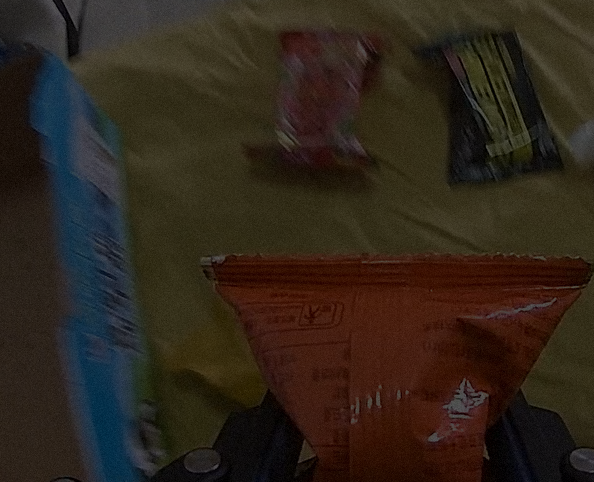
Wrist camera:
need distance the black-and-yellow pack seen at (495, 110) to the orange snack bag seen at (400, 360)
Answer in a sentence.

The Euclidean distance from the black-and-yellow pack seen at (495, 110) to the orange snack bag seen at (400, 360) measures 270 millimetres.

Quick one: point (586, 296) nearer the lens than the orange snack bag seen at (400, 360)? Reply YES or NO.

NO

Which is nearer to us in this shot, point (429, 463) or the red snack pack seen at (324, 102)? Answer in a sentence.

Point (429, 463) and the red snack pack seen at (324, 102) differ in depth, and the closer of them is point (429, 463).

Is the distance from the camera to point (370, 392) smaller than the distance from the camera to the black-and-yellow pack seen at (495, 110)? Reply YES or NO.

YES

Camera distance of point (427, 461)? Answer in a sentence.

From the viewpoint of this photo, point (427, 461) is 79 millimetres away.

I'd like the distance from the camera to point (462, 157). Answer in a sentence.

The camera is separated from point (462, 157) by 311 millimetres.

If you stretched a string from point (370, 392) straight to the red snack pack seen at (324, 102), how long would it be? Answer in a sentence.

The real-world distance between point (370, 392) and the red snack pack seen at (324, 102) is approximately 252 millimetres.

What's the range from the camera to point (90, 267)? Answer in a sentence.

Measured from the camera, point (90, 267) is 228 millimetres away.

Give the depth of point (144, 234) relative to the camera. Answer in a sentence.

The image puts point (144, 234) at a depth of 322 millimetres.

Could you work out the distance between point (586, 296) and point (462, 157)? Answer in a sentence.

Point (586, 296) and point (462, 157) are 126 millimetres apart.

